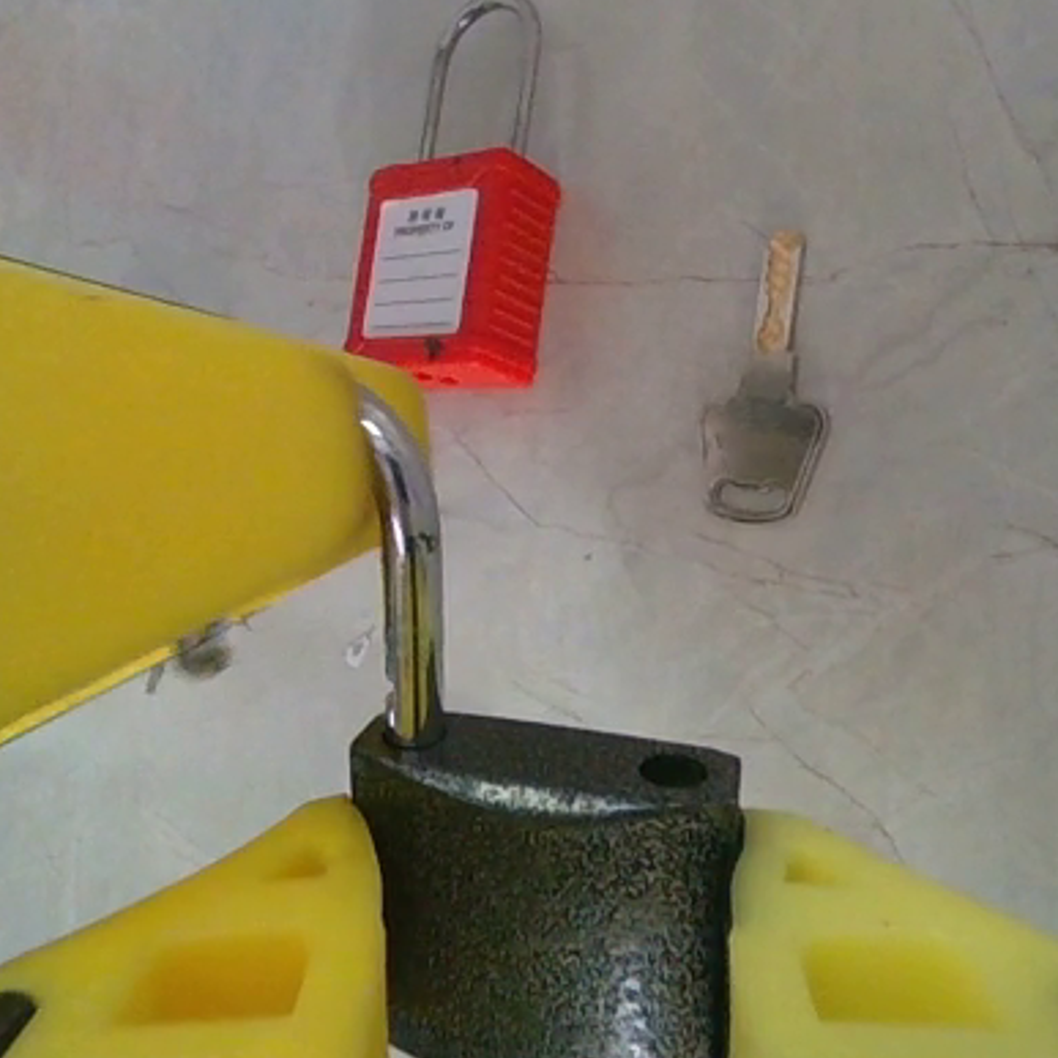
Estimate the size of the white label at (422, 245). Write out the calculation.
True span ≈ 3.0 cm
Edge pixels: (410, 335), (430, 194)
Span in the image = √((430 - 410)² + (335 - 194)²) = 142 px
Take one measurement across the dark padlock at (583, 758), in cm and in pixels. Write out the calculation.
True span ≈ 3.1 cm
Edge pixels: (351, 751), (736, 763)
Span in the image = √((736 - 351)² + (763 - 751)²) = 385 px
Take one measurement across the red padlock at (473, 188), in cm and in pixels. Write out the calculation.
True span ≈ 4.0 cm
Edge pixels: (376, 174), (558, 202)
Span in the image = √((558 - 376)² + (202 - 174)²) = 184 px
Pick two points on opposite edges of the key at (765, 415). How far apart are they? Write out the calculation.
True span ≈ 4.7 cm
Edge pixels: (765, 261), (765, 520)
Span in the image = 520 - 261 = 259 px
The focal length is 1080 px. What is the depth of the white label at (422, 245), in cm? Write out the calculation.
Depth = focal length × true span / span in the image = 1080 × 3.0 / 142 = 22.8 cm
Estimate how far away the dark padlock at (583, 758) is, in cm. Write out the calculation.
Depth = focal length × true span / span in the image = 1080 × 3.1 / 385 = 8.7 cm
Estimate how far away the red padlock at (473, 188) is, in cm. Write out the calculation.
Depth = focal length × true span / span in the image = 1080 × 4.0 / 184 = 23.5 cm
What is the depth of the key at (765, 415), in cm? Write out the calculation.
Depth = focal length × true span / span in the image = 1080 × 4.7 / 259 = 19.6 cm
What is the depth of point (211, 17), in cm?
32.0
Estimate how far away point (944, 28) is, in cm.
18.4
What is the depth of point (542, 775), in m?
0.08
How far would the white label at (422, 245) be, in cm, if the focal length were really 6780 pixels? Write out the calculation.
Depth = focal length × true span / span in the image = 6780 × 3.0 / 142 = 143.2 cm
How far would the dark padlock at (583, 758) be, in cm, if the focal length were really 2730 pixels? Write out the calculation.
Depth = focal length × true span / span in the image = 2730 × 3.1 / 385 = 22.0 cm
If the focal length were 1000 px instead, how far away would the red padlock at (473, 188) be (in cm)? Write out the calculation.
Depth = focal length × true span / span in the image = 1000 × 4.0 / 184 = 21.7 cm
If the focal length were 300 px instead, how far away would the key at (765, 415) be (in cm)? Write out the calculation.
Depth = focal length × true span / span in the image = 300 × 4.7 / 259 = 5.4 cm
